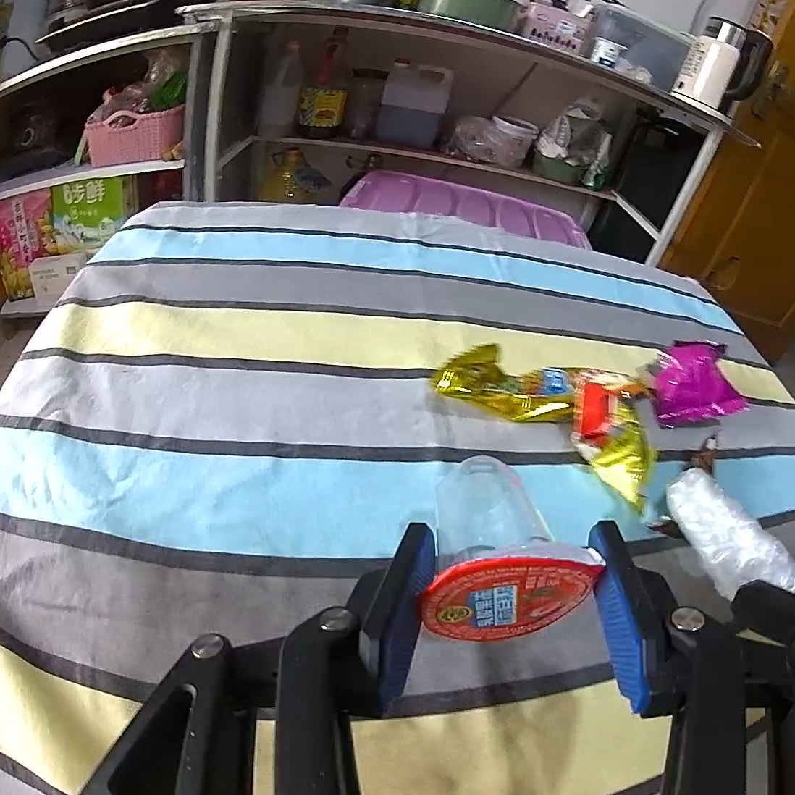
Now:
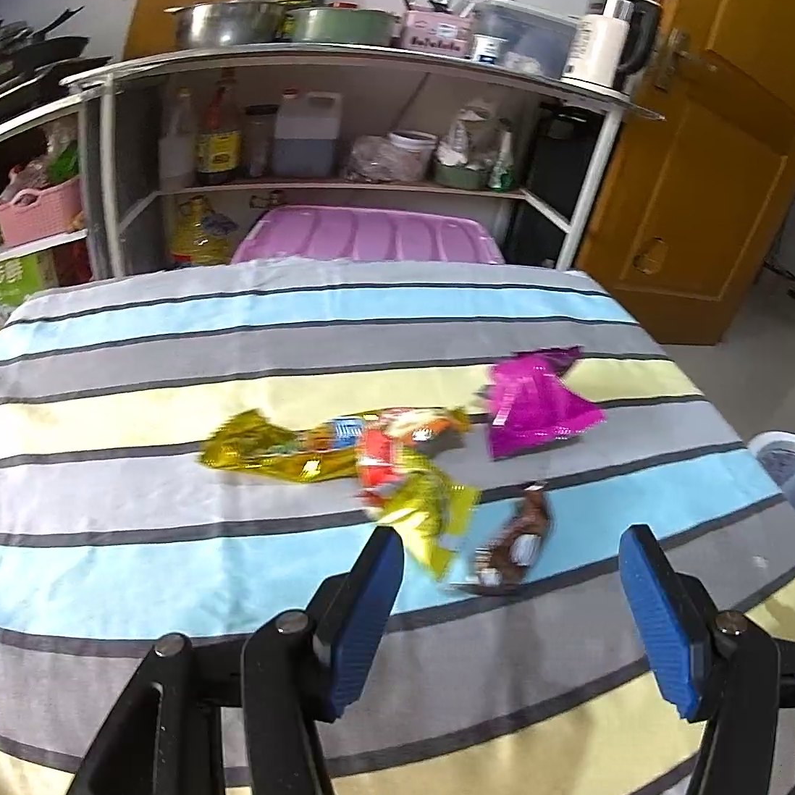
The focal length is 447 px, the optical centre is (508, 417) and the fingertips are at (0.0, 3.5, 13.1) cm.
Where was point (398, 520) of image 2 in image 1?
[611, 463]
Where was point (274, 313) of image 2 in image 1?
[445, 265]
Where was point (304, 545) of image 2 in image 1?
[520, 477]
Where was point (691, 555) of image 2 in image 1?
out of view
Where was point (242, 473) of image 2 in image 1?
[464, 403]
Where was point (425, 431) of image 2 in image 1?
[627, 391]
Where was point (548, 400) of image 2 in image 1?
[707, 385]
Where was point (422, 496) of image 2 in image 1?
[634, 443]
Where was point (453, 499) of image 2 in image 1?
[648, 453]
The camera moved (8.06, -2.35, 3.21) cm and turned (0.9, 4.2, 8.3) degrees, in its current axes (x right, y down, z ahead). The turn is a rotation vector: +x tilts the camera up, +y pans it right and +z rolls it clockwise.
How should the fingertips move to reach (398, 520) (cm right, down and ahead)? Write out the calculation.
Same point in image 1: (611, 463)
Lens distortion: small
Corrected for the turn = (611, 463) rotated by (-0.9, -4.2, -8.3) degrees = (583, 457)
Parallax in x = 583 − 398 = 185 px
Pixels from centre = 583 − 508 = 75 px
Depth = (focal length × move right − pixels from centre × move ahead) / parallax = (447 × 8.06 − 75 × 3.21) / 185 = (3602.82 − 240.75) / 185 = 3362.07 / 185 = 18.2 cm
Right of the camera ≈ -4.7 cm
Down from the camera ≈ 4.4 cm
Offset = (right, down, depth) − fingertips = (-4.7, 4.4, 18.2) − (0.0, 3.5, 13.1) = (-4.7, 0.9, 5.1) cm
Between the fingers? no
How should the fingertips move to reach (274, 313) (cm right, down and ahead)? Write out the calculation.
Same point in image 1: (445, 265)
Lens distortion: too large to triangulate
Estimated depth ≈ 27.4 cm
Right of the camera ≈ -16.3 cm
Down from the camera ≈ -7.2 cm
Offset = (right, down, depth) − fingertips = (-16.3, -7.2, 27.4) − (0.0, 3.5, 13.1) = (-16.3, -10.7, 14.3) cm
Between the fingers? no
